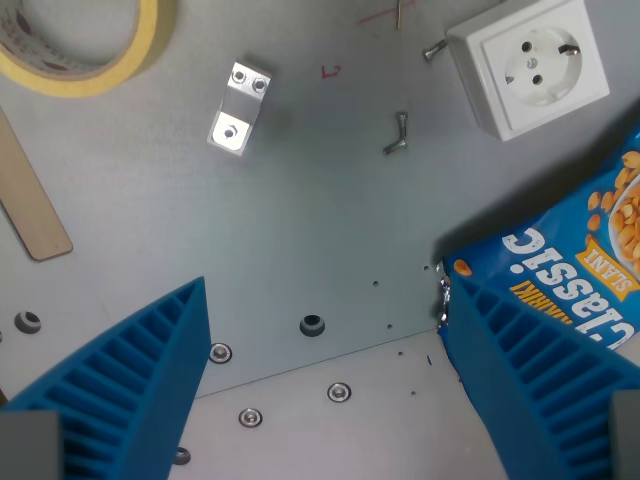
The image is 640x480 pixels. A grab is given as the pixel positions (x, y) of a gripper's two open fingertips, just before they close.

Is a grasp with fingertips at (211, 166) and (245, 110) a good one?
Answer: No

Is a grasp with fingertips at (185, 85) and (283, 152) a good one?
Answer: Yes

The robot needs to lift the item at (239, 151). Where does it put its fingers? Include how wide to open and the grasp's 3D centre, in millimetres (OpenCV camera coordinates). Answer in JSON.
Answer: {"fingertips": [[205, 90], [275, 121]], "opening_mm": 44, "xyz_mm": [-49, -83, 361]}

